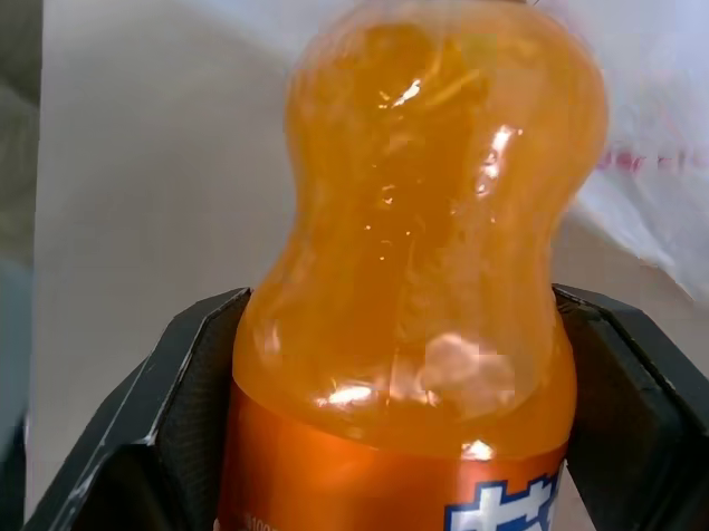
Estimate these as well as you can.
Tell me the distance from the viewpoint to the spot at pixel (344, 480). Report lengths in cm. about 6.0cm
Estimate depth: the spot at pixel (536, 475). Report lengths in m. about 0.065m
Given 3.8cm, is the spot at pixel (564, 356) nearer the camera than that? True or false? false
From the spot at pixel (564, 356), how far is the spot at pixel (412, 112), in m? about 0.046m
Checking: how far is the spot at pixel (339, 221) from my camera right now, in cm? about 7.0cm
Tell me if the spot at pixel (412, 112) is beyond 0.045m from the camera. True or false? true
